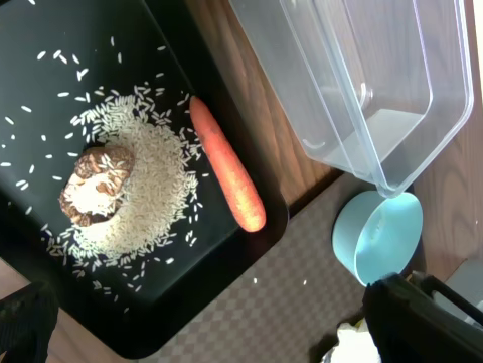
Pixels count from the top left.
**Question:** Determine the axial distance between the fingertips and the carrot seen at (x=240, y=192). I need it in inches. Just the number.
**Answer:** 7.3

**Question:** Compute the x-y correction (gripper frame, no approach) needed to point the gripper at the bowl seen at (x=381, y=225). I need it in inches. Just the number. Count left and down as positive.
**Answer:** [-8.8, 6.7]

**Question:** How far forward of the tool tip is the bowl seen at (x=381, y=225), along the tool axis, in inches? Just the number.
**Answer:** 11.5

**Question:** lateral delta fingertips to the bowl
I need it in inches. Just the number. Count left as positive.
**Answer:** -8.8

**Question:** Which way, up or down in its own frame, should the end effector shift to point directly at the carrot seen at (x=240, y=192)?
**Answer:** down

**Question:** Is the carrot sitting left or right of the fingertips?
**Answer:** right

